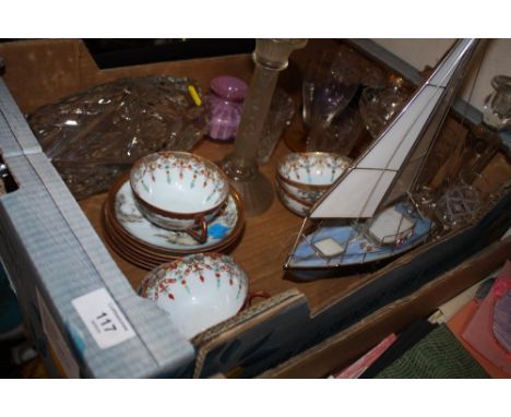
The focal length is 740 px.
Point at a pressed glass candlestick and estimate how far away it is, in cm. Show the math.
Pixel: (254, 124)
Edge pixels: (246, 212), (272, 39)
Size in pixels = √((272 - 246)² + (212 - 39)²) = 175 px
Real size ≈ 19.5 cm
Distance from the camera = focal length · real size / size in pixels = 740 · 19.5 / 175 = 82.5 cm
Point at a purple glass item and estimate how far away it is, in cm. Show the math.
Pixel: (225, 106)
Edge pixels: (221, 140), (229, 76)
Size in pixels = √((229 - 221)² + (140 - 76)²) = 64 px
Real size ≈ 7.9 cm
Distance from the camera = focal length · real size / size in pixels = 740 · 7.9 / 64 = 91.3 cm
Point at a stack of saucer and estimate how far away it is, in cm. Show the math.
Pixel: (162, 239)
Edge pixels: (104, 226), (240, 234)
Size in pixels = √((240 - 104)² + (234 - 226)²) = 136 px
Real size ≈ 13.9 cm
Distance from the camera = focal length · real size / size in pixels = 740 · 13.9 / 136 = 75.6 cm
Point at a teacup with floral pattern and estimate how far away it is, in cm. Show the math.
Pixel: (198, 290)
Edge pixels: (139, 294), (248, 286)
Size in pixels = √((248 - 139)² + (294 - 286)²) = 109 px
Real size ≈ 10.9 cm
Distance from the camera = focal length · real size / size in pixels = 740 · 10.9 / 109 = 74.0 cm
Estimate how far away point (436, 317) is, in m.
0.804
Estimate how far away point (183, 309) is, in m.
0.729
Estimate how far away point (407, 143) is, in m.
0.680
